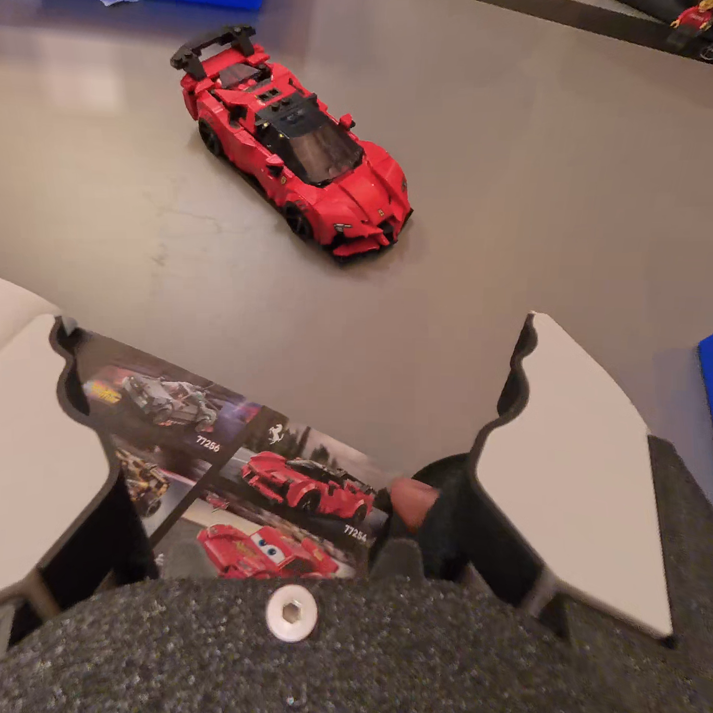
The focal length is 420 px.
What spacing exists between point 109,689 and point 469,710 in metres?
0.037

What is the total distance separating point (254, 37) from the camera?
0.315m

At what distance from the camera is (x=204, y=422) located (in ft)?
0.606

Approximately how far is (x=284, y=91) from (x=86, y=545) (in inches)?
10.52

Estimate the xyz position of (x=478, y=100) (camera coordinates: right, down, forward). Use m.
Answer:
(0.092, -0.200, 0.328)

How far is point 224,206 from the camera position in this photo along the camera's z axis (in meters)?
0.249

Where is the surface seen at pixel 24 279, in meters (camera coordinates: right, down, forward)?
(-0.184, -0.042, 0.207)

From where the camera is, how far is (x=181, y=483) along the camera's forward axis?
174mm

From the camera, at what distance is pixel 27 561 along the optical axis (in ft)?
0.179

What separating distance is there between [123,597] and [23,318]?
182 mm

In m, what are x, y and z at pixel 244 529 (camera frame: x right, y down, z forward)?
(-0.048, 0.071, 0.177)

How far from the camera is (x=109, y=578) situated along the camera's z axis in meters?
0.155

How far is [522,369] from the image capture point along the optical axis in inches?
4.00

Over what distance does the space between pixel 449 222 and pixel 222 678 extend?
0.270 metres

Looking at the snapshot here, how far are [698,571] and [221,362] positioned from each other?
0.617ft

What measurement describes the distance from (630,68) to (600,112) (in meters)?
0.075

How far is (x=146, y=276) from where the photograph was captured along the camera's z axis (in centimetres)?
22.2

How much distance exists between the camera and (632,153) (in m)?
0.332
